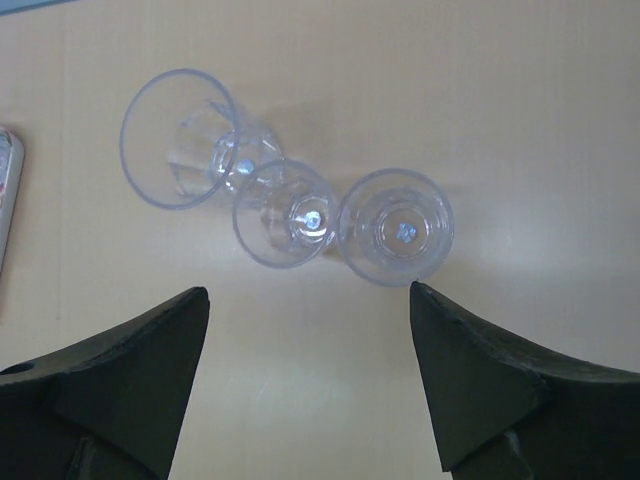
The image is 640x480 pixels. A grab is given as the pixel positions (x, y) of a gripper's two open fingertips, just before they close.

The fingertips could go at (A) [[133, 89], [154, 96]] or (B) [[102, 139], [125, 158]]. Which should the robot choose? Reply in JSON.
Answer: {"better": "A", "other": "misses"}

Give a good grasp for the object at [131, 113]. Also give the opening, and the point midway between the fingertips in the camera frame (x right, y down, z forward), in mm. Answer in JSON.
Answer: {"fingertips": [[118, 94], [150, 136]], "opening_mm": 54, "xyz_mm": [-166, -113, 346]}

